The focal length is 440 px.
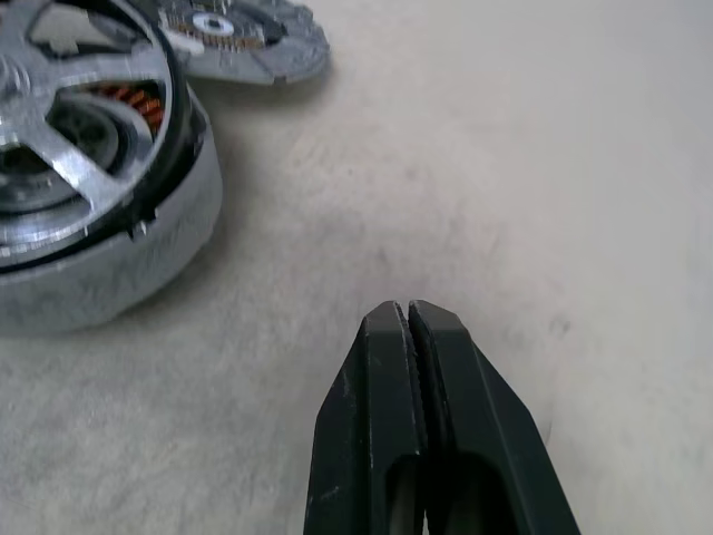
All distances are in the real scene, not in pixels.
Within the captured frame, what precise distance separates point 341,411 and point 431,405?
1.3 centimetres

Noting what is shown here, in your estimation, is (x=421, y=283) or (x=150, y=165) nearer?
(x=150, y=165)

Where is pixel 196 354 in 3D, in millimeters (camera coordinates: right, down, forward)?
(-42, 24, 120)

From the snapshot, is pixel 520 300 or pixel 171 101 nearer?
pixel 171 101

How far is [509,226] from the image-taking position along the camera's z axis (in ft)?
0.59

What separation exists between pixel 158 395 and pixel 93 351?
0.02m

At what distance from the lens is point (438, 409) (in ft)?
0.21

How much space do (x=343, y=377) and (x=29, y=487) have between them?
0.08 m

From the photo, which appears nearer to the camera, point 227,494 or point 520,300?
point 227,494

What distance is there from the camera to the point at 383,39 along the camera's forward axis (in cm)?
21.2

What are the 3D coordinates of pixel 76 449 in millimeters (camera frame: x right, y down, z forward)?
(-66, 44, 104)

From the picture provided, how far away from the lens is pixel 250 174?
0.512ft

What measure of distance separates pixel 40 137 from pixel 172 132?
27 mm

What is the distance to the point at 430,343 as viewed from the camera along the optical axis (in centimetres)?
7.2

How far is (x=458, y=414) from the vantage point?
2.38 inches

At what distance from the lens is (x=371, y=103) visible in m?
0.19

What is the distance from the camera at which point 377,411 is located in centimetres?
6.2
